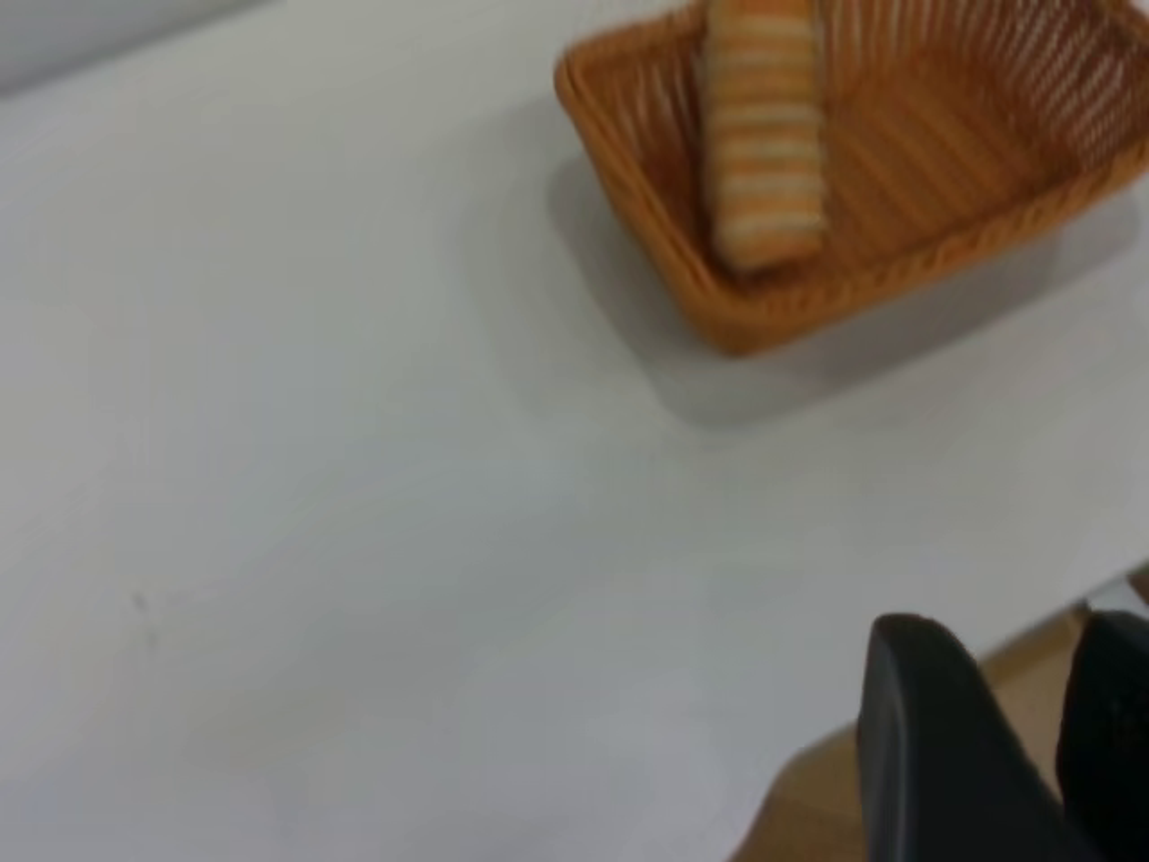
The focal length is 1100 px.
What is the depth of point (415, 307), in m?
0.59
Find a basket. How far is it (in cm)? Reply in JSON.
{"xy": [988, 117], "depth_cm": 62.9}
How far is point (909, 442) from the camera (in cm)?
54.5
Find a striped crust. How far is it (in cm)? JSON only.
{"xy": [763, 97], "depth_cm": 55.1}
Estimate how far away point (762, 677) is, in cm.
49.0
